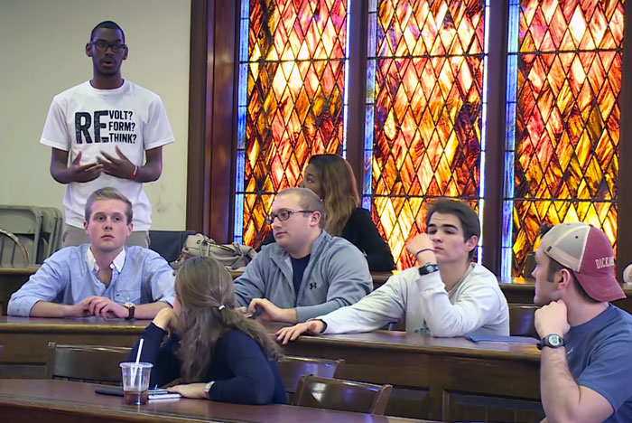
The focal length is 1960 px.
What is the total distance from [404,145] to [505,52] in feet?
3.06

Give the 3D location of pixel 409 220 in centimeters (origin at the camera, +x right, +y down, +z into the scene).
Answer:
(60, 5, 1255)

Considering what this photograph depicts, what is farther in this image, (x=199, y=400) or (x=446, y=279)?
(x=446, y=279)

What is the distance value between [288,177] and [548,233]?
8238 millimetres

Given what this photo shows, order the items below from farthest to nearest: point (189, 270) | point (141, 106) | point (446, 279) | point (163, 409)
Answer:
point (141, 106)
point (446, 279)
point (189, 270)
point (163, 409)

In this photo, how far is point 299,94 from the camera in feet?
42.9

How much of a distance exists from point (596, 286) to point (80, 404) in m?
1.27

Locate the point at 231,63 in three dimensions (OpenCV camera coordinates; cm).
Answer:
(-58, -101, 1337)

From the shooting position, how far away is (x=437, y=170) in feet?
40.6

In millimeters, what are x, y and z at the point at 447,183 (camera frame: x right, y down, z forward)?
(829, -179, 12368)

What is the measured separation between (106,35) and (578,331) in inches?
162

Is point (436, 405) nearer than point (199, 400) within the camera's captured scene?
No

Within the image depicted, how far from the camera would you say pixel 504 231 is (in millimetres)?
12187

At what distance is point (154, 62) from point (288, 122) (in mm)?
982

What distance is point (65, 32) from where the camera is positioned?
13567 millimetres

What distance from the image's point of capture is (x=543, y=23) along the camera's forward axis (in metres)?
12.0

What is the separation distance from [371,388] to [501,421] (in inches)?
40.1

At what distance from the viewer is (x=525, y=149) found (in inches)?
474

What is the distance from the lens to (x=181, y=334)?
5.40m

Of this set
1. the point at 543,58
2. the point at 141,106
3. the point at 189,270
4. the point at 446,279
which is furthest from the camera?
the point at 543,58

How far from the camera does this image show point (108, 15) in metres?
13.4

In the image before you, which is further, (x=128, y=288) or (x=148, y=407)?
(x=128, y=288)

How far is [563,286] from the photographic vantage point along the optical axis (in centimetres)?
477
